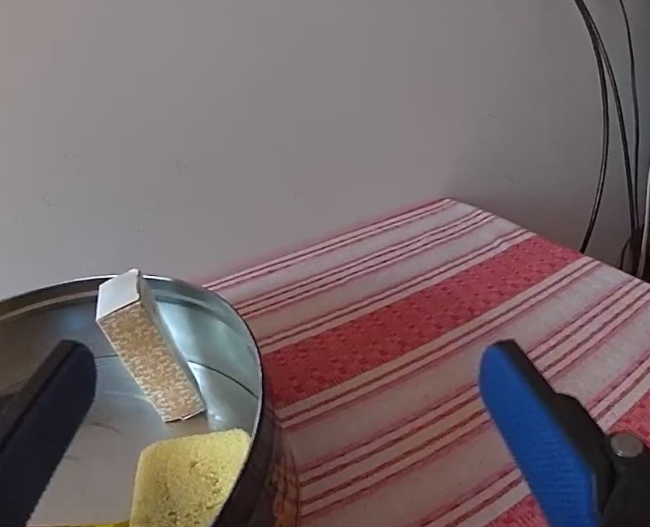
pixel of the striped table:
454,301
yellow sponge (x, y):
183,487
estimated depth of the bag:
Not in view.
